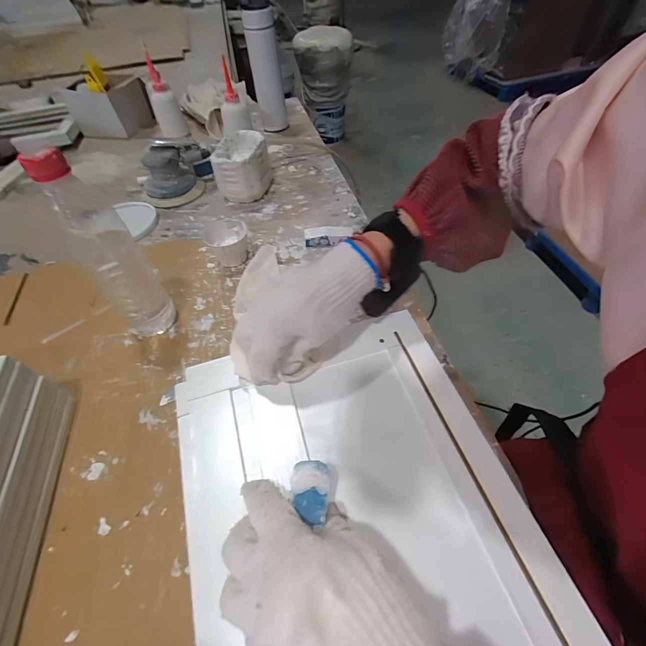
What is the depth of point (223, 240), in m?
0.49
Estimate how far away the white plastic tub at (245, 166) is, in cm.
62.7
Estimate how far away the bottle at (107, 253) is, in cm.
36.1
